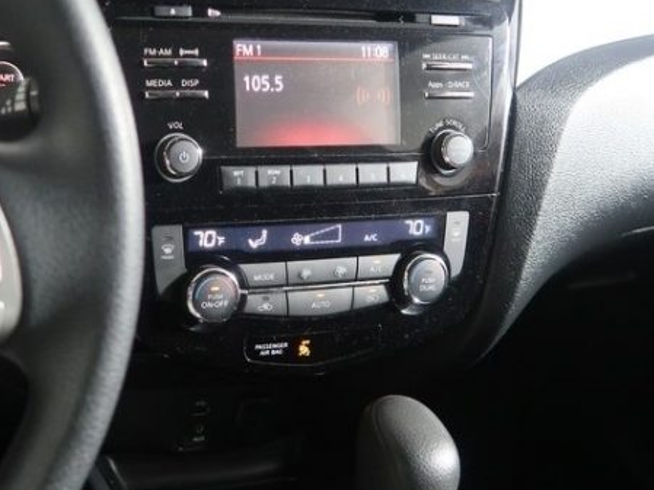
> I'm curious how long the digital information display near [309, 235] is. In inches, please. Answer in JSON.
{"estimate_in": 5.9}
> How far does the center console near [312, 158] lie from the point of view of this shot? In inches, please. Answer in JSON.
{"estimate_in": 35.6}
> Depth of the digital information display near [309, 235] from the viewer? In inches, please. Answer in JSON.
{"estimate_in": 35.8}
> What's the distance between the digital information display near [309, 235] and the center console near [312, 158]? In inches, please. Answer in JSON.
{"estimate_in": 1.8}
